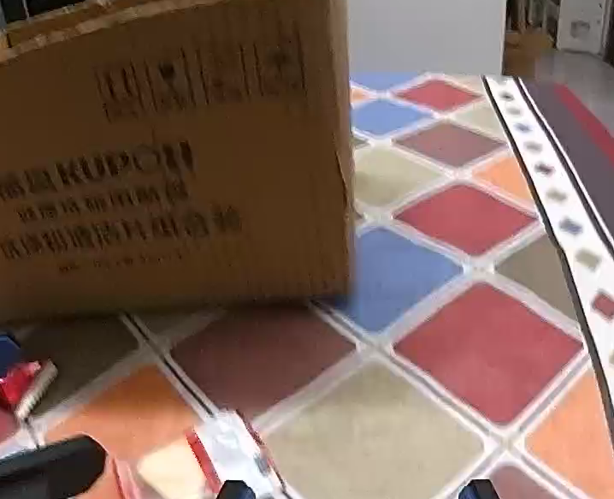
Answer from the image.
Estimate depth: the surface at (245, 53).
186 mm.
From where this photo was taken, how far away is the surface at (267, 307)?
268 mm.
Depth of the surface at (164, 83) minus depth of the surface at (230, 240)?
-45 mm.
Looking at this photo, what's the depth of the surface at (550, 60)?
2782 mm.
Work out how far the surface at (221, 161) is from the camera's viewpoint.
213 mm.
